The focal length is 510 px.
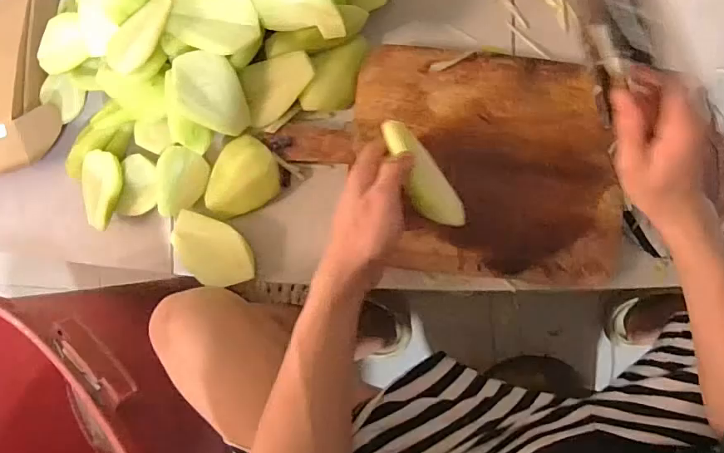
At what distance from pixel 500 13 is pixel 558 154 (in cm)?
18.0

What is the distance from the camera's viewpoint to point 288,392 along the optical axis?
369 millimetres

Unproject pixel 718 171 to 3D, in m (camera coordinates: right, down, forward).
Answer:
(0.407, -0.057, 0.481)

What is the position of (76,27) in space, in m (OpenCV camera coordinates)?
(-0.372, -0.236, 0.537)

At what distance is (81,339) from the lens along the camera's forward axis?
0.434m

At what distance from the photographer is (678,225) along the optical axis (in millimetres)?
329

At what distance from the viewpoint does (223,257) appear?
0.545 m

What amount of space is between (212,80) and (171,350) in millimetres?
269

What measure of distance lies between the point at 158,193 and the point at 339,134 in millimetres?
223

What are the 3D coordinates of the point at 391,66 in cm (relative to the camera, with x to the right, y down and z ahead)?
(2.9, -16.8, 51.9)

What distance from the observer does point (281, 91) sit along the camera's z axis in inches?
21.10

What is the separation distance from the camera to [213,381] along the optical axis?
1.347 ft

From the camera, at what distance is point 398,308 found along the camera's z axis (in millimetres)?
880

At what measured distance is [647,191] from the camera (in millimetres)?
331

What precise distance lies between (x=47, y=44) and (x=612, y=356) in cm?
102.4

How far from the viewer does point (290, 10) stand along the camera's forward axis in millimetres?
461

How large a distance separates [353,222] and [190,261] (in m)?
0.261
